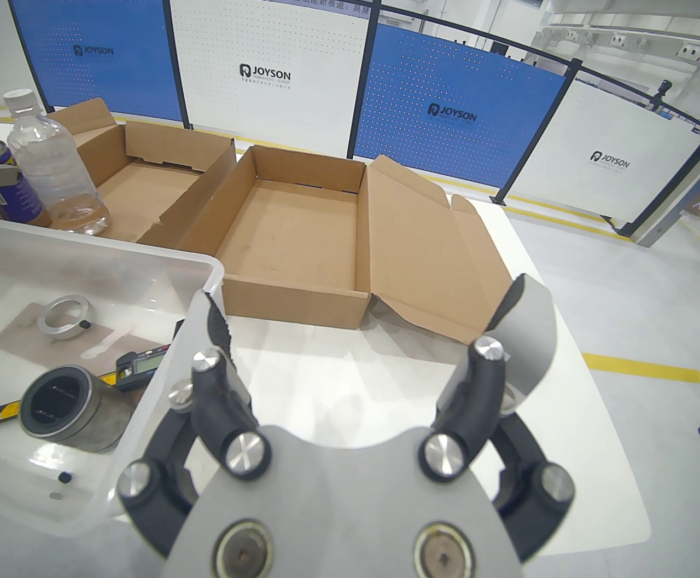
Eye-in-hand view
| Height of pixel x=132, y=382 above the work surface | 17 mm |
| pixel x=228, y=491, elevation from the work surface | 205 mm |
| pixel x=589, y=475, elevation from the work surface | 0 mm |
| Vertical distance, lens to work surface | 277 mm |
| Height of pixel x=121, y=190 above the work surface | 0 mm |
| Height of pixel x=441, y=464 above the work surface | 214 mm |
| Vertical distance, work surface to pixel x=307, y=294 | 59 mm |
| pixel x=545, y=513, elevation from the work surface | 209 mm |
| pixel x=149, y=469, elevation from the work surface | 194 mm |
